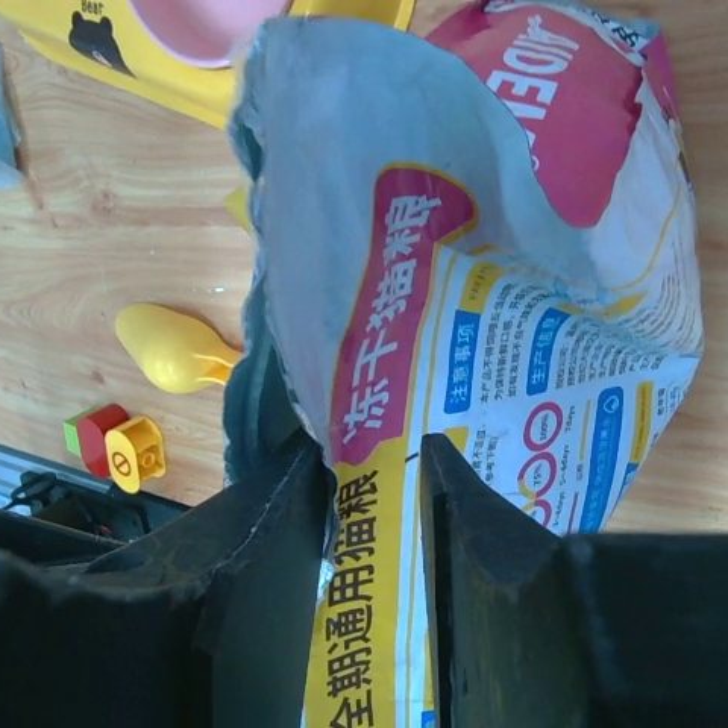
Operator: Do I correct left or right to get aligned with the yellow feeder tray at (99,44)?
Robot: left
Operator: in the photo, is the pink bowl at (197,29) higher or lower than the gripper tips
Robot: higher
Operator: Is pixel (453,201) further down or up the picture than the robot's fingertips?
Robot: up
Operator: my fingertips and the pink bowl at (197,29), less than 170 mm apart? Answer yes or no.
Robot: no
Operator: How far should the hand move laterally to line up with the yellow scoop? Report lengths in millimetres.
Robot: 154 mm left
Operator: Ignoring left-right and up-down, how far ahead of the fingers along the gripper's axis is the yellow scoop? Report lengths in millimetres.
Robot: ~228 mm
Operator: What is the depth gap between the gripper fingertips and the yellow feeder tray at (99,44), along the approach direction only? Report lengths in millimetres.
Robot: ~324 mm
